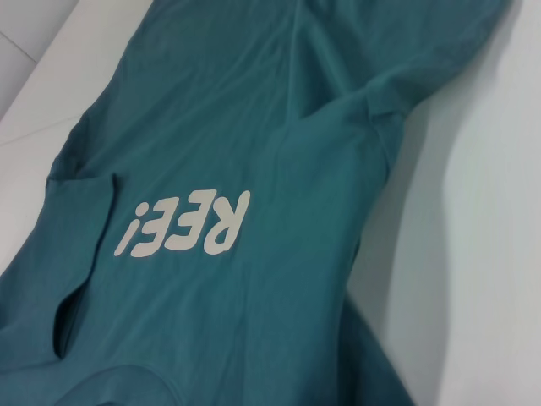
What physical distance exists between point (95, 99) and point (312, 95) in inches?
16.25

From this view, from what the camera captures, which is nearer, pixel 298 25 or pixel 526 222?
pixel 526 222

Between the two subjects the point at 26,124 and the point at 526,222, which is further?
the point at 26,124

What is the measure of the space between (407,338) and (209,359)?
0.393ft

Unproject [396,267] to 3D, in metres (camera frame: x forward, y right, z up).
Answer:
(0.264, 0.062, -0.032)

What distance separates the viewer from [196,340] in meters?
0.315

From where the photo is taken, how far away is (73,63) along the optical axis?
83.1cm

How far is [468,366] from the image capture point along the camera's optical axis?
0.218 metres

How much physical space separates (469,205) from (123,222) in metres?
0.300

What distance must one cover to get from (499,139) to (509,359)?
4.52 inches

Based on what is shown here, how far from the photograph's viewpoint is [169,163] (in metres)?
0.460

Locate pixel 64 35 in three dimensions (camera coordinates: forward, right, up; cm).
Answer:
(97.0, -39.5, 31.8)

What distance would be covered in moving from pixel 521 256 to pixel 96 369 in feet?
0.924

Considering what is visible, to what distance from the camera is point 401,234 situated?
27.3cm

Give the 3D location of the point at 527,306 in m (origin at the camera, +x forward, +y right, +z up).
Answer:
(0.217, 0.105, -0.043)

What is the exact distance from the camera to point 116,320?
0.377 meters

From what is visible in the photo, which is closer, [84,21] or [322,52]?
[322,52]

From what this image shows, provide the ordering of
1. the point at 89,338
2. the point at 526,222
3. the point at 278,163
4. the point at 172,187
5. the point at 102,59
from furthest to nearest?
1. the point at 102,59
2. the point at 172,187
3. the point at 89,338
4. the point at 278,163
5. the point at 526,222

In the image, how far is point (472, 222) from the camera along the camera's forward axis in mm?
252

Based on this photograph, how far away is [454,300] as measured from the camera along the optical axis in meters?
0.237

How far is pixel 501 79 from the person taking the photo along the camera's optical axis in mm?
289

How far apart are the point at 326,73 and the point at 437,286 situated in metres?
0.194

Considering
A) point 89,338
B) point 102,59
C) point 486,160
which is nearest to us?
point 486,160
